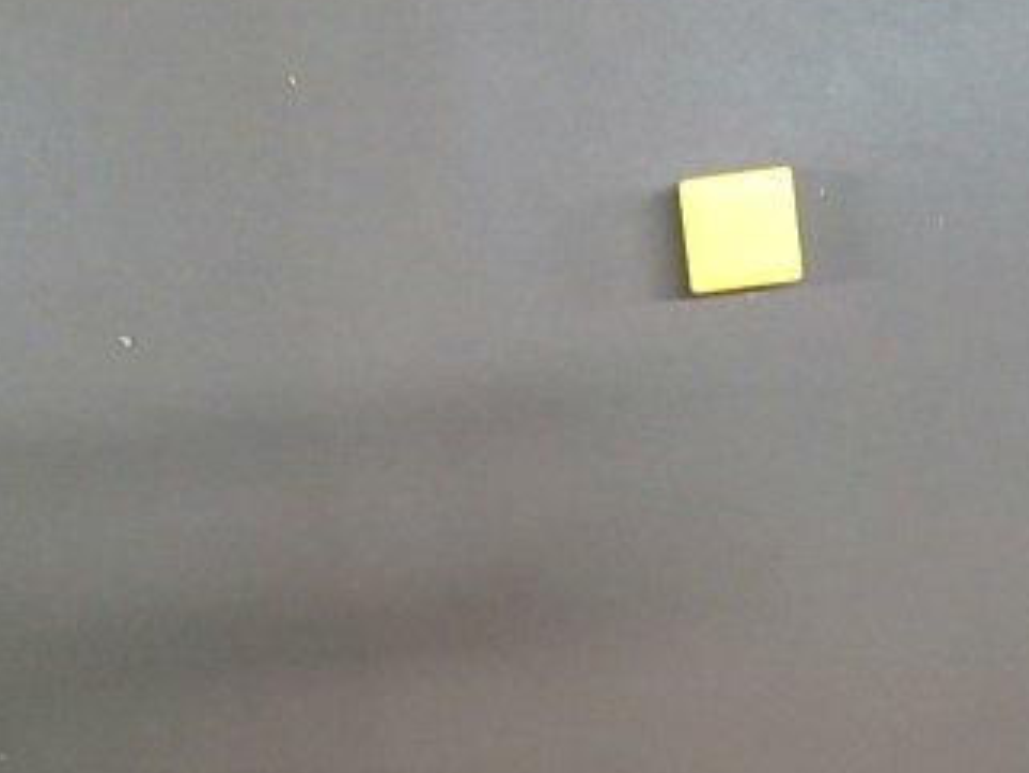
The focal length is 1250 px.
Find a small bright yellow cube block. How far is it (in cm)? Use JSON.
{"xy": [738, 216], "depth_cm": 55.7}
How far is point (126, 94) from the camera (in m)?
0.590
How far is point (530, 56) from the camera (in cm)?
58.1
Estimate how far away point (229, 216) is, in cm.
60.0
